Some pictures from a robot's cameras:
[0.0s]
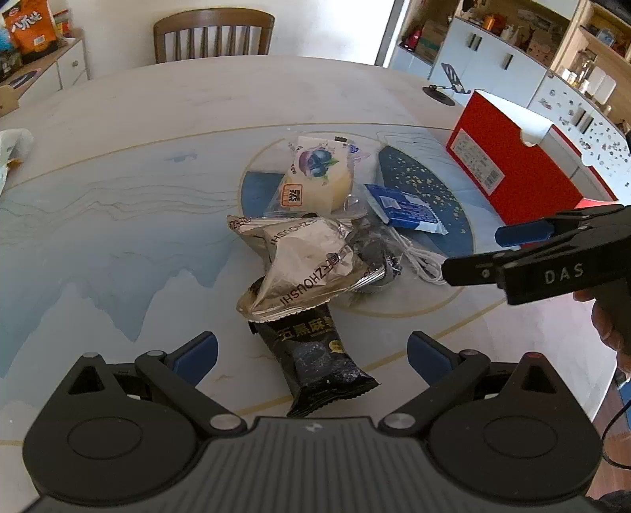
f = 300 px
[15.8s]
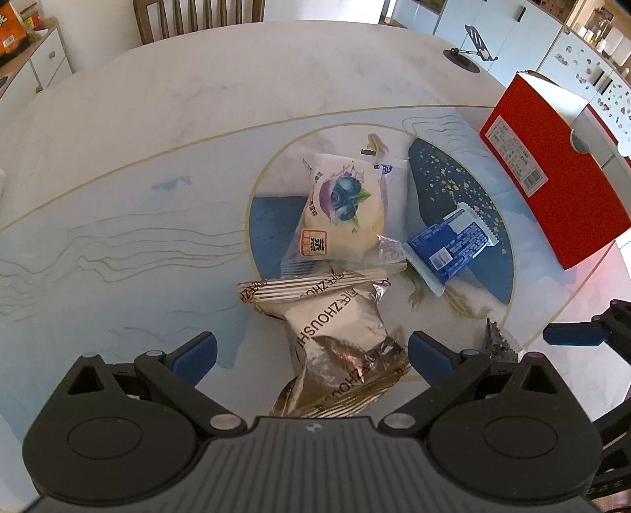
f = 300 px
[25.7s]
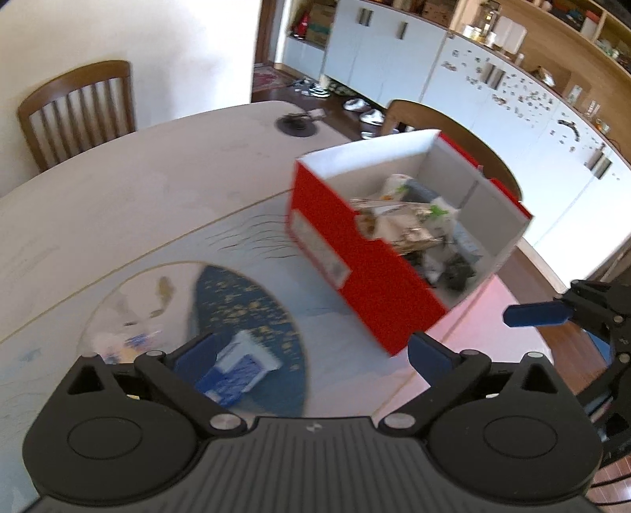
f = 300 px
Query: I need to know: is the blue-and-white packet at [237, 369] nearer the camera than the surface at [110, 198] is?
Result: yes
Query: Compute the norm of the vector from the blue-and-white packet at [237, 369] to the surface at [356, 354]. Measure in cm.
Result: around 12.4 cm
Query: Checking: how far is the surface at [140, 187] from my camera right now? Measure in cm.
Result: around 37.4 cm
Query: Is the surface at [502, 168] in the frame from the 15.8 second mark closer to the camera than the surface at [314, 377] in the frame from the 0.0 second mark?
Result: no
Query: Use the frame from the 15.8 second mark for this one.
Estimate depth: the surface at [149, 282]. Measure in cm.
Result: around 19.0 cm
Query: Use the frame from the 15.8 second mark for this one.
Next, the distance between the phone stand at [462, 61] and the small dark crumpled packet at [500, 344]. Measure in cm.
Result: around 54.7 cm
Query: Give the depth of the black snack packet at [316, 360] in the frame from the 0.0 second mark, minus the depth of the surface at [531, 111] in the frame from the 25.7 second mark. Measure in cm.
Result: -107.8 cm
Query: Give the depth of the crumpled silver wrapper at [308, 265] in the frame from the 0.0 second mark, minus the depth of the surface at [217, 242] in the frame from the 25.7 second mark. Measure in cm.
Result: -17.0 cm
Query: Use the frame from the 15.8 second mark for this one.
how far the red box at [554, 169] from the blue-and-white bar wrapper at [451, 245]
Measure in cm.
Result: around 17.5 cm
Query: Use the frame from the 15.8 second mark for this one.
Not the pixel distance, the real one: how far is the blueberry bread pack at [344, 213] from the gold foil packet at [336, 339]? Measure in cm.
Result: around 8.2 cm
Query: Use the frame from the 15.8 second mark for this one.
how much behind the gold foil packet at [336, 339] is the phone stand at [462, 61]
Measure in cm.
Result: around 29.9 cm
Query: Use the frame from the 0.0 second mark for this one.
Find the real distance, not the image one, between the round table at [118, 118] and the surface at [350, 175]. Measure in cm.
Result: around 32.5 cm
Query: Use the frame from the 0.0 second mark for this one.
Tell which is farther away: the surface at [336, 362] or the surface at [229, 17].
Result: the surface at [229, 17]
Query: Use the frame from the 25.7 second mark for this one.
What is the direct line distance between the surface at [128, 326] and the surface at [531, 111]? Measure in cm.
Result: around 197.6 cm
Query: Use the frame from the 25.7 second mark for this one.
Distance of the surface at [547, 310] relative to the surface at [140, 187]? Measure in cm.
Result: around 49.5 cm
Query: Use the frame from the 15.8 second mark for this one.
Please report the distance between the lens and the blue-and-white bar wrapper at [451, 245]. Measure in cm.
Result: around 22.0 cm
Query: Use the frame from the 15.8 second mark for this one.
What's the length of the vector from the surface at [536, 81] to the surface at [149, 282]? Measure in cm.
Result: around 46.1 cm
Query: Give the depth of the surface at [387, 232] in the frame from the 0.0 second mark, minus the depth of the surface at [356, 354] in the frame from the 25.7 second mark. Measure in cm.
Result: -4.8 cm
